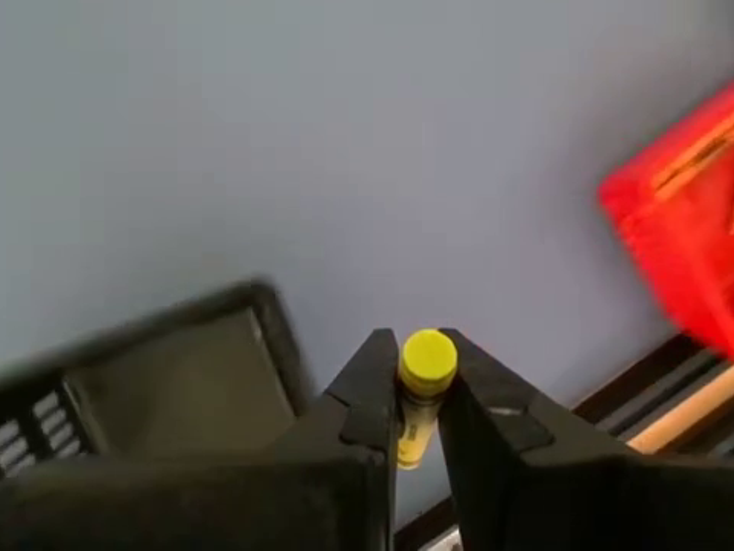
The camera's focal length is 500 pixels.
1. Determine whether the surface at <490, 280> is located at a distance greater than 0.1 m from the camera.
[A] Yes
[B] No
A
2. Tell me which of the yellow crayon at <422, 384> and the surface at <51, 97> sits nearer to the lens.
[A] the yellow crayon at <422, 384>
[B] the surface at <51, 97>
A
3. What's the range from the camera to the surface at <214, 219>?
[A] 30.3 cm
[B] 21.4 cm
B
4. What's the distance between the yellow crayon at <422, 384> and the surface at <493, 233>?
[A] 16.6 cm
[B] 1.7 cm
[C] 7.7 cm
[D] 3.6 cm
A
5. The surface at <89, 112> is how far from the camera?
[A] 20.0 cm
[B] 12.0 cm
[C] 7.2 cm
A
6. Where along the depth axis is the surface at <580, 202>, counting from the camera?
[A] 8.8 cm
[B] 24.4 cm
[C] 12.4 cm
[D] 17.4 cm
B
